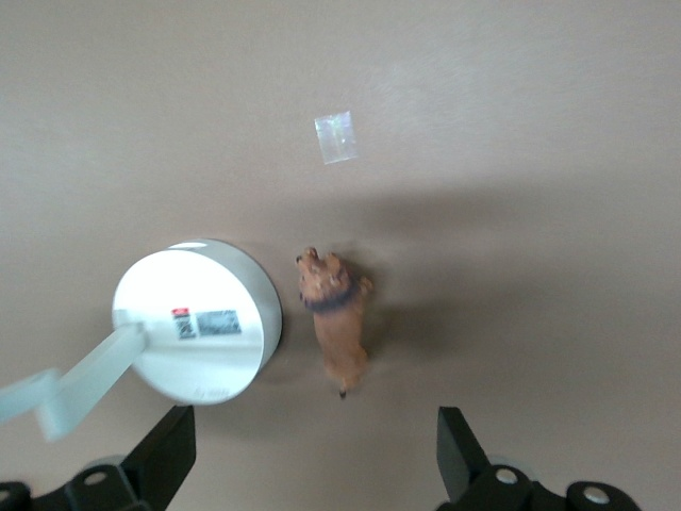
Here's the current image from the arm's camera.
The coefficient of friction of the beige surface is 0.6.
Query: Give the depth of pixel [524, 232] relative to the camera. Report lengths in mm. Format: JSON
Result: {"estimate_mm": 261}
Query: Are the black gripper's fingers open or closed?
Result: The gripper's fingers are open, with a wide gap between them.
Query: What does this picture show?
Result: A brown animal figurine lies on a plain beige surface beside a white object with a round base and a stem, with a small clear patch above and two black gripper fingers at the bottom edge.
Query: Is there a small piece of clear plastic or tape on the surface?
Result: Yes, there is.
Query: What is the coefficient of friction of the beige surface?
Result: The beige surface has a coefficient of friction of 0.6.
